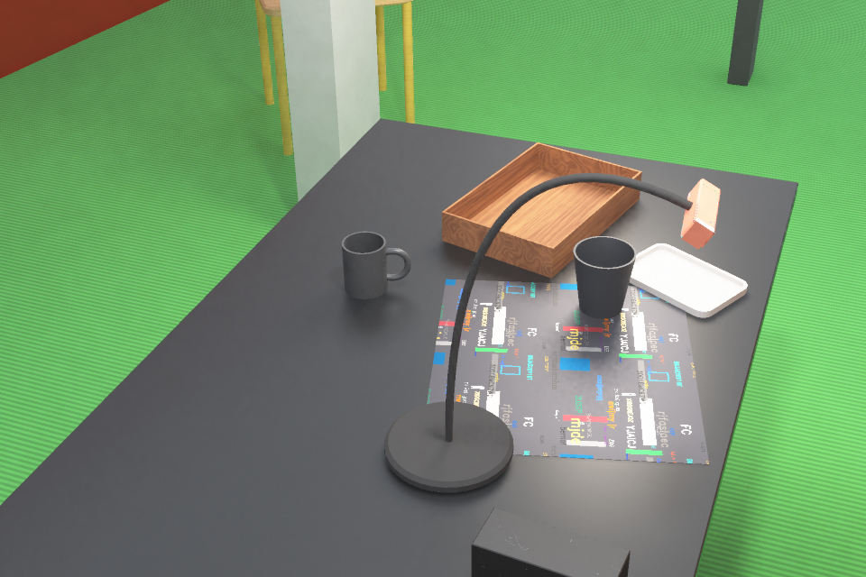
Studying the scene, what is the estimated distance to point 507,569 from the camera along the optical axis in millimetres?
1216

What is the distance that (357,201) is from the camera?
1980mm

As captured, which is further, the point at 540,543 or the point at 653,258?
the point at 653,258

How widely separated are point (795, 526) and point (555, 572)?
44.90 inches

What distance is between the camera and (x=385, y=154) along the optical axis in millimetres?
2126

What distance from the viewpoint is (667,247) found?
1.821m

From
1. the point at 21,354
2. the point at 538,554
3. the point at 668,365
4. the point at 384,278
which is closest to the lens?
the point at 538,554

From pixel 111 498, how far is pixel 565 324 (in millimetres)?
669

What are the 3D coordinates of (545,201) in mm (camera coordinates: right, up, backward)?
(190, 147, -1963)

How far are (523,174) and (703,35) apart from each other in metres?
2.481

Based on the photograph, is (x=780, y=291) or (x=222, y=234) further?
(x=222, y=234)

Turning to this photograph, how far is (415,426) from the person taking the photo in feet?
4.770

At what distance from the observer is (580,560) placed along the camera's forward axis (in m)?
1.198

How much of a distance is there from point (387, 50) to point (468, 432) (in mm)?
2933

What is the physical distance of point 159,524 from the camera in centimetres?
134.5

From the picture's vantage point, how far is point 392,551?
1303 mm

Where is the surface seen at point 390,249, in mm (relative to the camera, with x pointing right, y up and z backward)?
(-63, 58, -1714)
